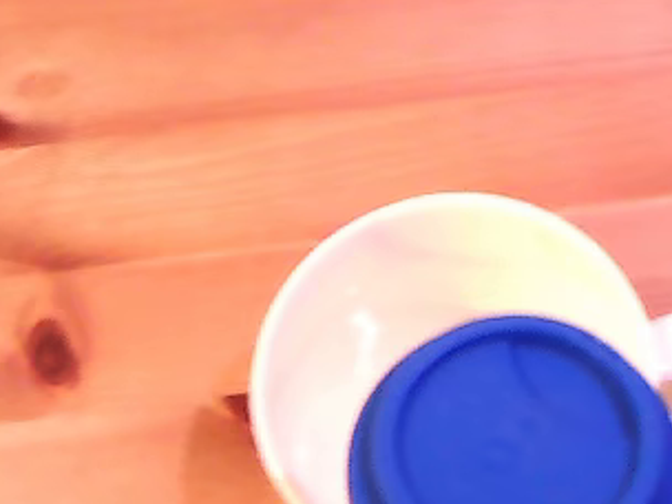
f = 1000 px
Question: Tell me if the blue coffee capsule near (x=520, y=474) is nearer to the camera than 0.2 m.
Answer: yep

Question: What's the depth to pixel (x=505, y=239) (meters)? Round it. Digits only.
Answer: 0.22

Question: I need to know which of pixel (x=390, y=259) and pixel (x=120, y=45) is farther from the camera.
Answer: pixel (x=120, y=45)

Question: Range to pixel (x=491, y=175) (meters)? Round it. Digits only.
Answer: 0.31

Question: What's the distance to pixel (x=502, y=153) from the camera position (meters)? Round it. Digits only.
Answer: 0.31

